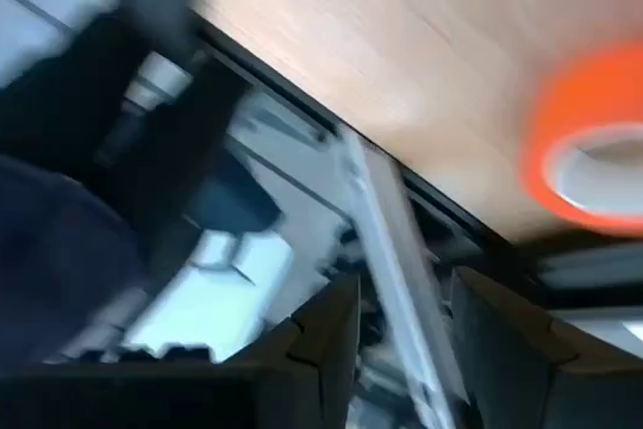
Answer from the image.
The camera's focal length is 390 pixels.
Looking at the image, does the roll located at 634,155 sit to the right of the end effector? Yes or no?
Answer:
Yes
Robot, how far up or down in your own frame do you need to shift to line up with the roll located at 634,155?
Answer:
Move 1 in up.
